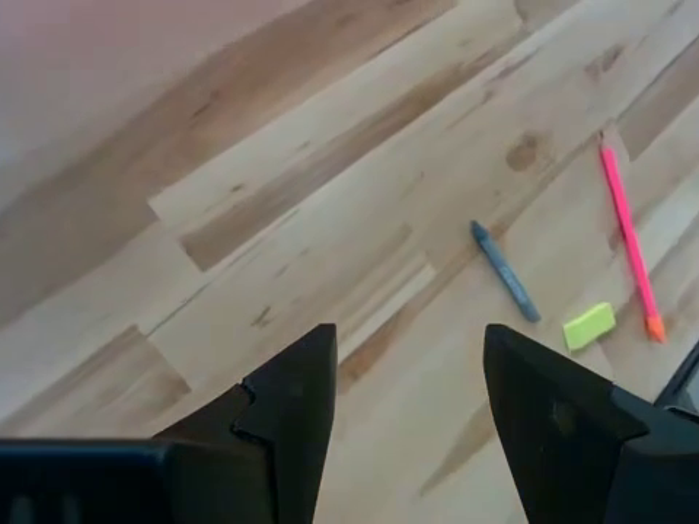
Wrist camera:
Operator: Cutting the print down the middle and keeping only the left piece, would you still have most of the green eraser?
Robot: no
Operator: If the green eraser were mistakenly moved to exactly where the grey crayon is, would it shift to the right or left?
Robot: left
Operator: Which way should a virtual pan shift the view, left or right, so that the grey crayon drifts toward the centre?
Robot: right
